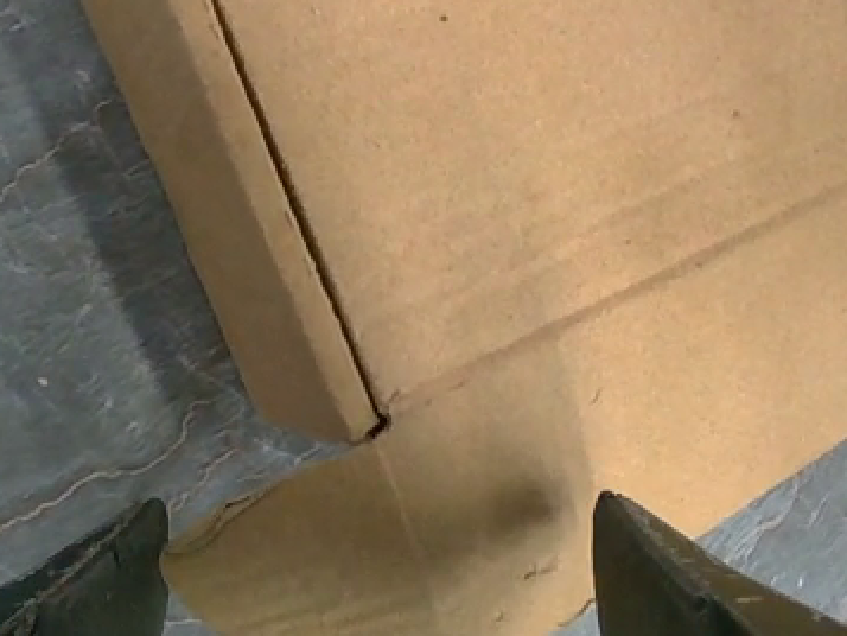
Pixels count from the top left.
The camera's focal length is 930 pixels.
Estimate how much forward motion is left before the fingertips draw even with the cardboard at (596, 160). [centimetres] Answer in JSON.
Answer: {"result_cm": 4.6}
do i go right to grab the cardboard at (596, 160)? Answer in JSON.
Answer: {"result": true}
